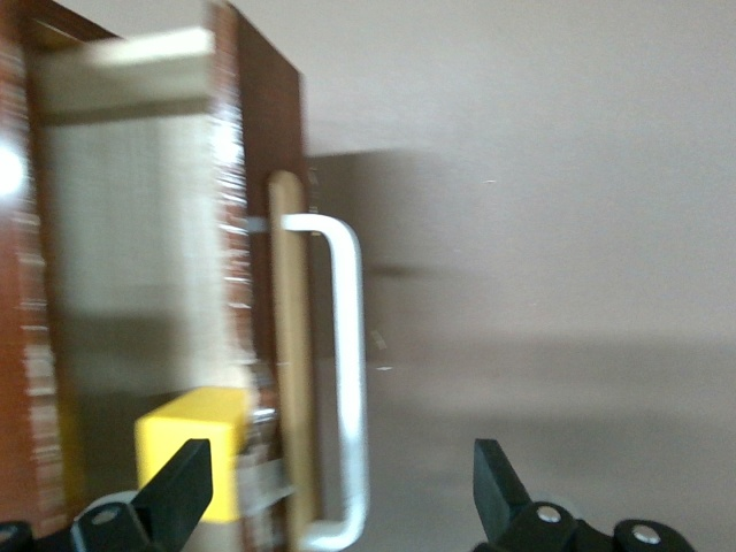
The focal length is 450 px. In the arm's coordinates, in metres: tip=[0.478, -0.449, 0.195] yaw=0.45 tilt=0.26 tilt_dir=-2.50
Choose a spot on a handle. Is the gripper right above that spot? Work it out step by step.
Handle: at (326, 535)
Spot straight below the gripper: (422, 325)
Error right in the picture ≈ -0.026 m
Error up in the picture ≈ -0.072 m
Picture right, in the arm's axes = (cos(yaw), sin(yaw)) = (cos(0.45), sin(0.45)) = (0.900, 0.435)
Picture up, in the arm's axes = (-sin(yaw), cos(yaw)) = (-0.435, 0.900)
Move = error right · picture right + error up · picture up = -0.026 · (0.900, 0.435) + (-0.072) · (-0.435, 0.900) = (0.008, -0.076) m
Goal = tip + move = (0.478, -0.449) + (0.008, -0.076) = (0.486, -0.525) m
Length of the move = √(0.008² + (-0.076)²) = 0.076 m
Lined up (within 0.02 m)? 0.076 ≥ 0.02, so no
